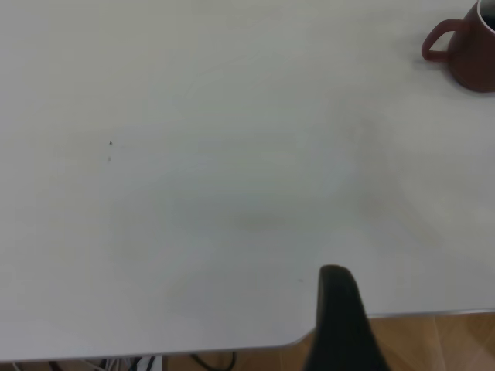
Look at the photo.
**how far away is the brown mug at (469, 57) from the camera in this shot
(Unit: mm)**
Roughly 522 mm.

